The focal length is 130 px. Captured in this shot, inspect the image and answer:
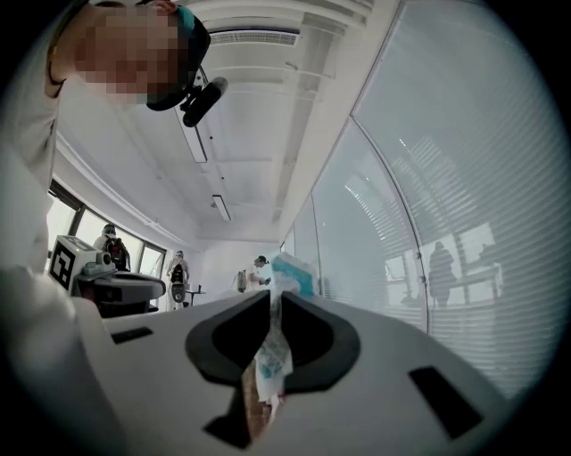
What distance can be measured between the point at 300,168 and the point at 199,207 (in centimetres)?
346.2

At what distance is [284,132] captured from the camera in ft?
7.05

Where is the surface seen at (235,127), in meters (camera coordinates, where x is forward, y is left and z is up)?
(2.013, 0.767, 1.762)

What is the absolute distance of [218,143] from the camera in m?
2.25

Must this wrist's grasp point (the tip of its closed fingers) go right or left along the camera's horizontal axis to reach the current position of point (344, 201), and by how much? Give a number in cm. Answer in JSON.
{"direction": "right", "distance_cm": 58.5}

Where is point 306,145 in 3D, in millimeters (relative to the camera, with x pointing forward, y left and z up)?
(2141, -495, 1439)

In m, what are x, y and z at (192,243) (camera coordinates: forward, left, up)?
(4.356, 3.098, -0.604)

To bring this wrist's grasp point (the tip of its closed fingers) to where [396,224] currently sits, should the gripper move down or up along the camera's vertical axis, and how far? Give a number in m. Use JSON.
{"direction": "up", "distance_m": 0.064}

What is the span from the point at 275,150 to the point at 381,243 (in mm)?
2563

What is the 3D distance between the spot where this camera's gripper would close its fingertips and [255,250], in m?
4.85

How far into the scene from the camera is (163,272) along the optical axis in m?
3.06

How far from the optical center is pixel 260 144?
7.824 feet

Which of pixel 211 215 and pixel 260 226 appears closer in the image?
pixel 211 215

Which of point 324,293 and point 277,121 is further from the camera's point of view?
point 277,121

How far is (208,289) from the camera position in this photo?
4.01 m

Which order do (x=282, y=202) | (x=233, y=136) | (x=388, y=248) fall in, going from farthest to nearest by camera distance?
(x=282, y=202)
(x=233, y=136)
(x=388, y=248)

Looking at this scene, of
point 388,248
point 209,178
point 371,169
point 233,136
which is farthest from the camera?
point 209,178

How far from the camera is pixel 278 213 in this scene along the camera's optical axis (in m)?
4.98

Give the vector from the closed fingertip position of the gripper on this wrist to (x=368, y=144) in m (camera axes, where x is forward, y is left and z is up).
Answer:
(0.660, -0.644, 0.639)

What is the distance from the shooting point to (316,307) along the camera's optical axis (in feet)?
0.27

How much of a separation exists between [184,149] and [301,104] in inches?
92.38

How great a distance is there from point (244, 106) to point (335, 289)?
2.78 metres

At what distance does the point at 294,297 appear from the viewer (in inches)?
3.85

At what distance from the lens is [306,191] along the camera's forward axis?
2128 mm

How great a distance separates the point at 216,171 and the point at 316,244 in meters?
2.68

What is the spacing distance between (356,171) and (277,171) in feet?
7.80

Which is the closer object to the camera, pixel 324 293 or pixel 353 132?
pixel 353 132
